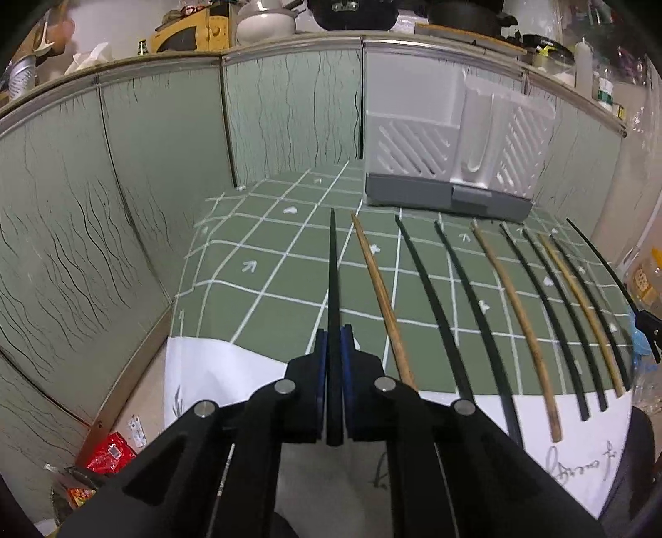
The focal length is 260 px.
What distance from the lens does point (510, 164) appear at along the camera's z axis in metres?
0.237

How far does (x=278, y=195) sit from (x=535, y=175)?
0.341 metres

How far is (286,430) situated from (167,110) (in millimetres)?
738

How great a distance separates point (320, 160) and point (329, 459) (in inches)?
29.87

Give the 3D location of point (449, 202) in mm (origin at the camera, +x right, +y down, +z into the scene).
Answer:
(141, -81, 276)

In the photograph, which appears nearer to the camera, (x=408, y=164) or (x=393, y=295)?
(x=393, y=295)

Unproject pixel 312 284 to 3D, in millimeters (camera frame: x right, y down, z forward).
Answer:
(-14, 12, 196)

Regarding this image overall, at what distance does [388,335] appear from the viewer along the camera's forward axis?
0.162 m

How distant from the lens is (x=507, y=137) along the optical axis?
216mm

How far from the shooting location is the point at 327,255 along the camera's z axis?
22.3 cm

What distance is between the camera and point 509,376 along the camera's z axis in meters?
0.129

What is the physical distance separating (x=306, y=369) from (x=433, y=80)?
294mm

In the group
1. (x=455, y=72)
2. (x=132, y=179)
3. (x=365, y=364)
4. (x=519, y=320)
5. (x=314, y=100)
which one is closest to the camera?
(x=365, y=364)

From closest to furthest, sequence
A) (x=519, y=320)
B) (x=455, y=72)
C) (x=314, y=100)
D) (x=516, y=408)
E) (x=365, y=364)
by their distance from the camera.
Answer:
(x=365, y=364) → (x=516, y=408) → (x=519, y=320) → (x=455, y=72) → (x=314, y=100)

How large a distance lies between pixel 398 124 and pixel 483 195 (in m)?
0.131

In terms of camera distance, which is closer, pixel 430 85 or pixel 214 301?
pixel 214 301

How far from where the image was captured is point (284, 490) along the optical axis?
85mm

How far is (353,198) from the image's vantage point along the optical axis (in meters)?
0.313

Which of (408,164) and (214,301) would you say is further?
(408,164)

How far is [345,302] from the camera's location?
183 mm

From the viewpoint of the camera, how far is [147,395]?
1.651ft

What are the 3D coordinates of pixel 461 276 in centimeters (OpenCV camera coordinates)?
(11.3, 0.6, 20.1)

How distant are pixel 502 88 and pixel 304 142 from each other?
2.019 feet
